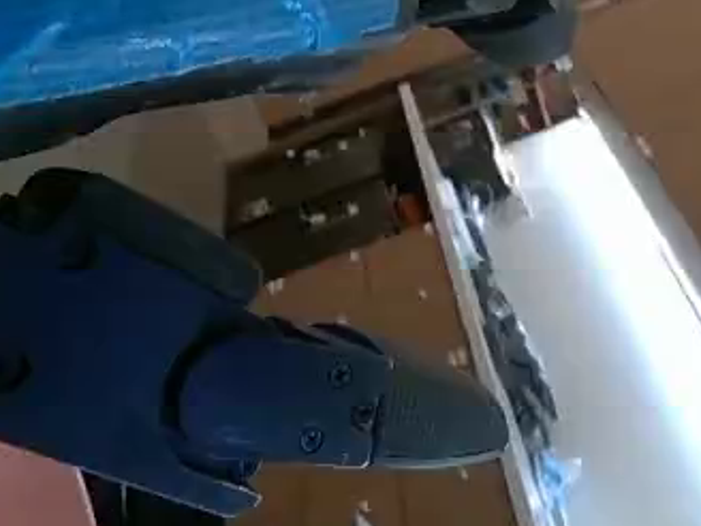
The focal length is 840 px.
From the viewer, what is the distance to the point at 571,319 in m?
2.52

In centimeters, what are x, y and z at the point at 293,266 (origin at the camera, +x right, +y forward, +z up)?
(-18.5, 283.9, -0.7)

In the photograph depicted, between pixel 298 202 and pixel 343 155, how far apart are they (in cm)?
27.4

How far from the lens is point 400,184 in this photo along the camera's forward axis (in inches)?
118.34

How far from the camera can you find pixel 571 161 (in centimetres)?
298.8

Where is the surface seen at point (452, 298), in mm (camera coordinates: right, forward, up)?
(294, 2413, -99)

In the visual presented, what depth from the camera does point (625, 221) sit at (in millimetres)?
2686

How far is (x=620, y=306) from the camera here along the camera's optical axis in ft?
8.12

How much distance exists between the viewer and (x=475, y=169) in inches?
122.55

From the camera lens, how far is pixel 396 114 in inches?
132.12

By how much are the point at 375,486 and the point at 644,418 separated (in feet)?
2.47

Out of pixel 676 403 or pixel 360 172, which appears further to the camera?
pixel 360 172

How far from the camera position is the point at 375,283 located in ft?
8.44

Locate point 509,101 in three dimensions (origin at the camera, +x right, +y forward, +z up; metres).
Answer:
(0.647, 3.333, 0.655)

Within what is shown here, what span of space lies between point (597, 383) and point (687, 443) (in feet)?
0.98

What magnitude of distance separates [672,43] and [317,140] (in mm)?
1396

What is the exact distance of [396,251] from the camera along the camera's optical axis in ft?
8.61

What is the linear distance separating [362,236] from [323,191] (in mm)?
327

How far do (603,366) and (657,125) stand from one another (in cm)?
82.4
